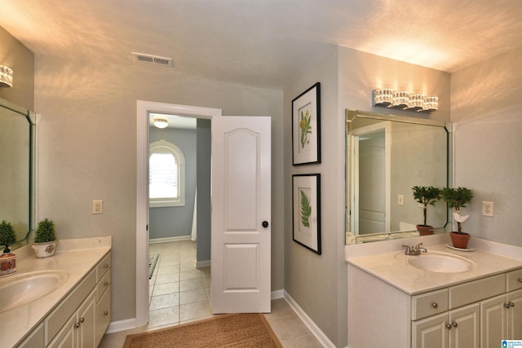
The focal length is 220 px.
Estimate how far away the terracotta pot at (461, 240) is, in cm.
190.5
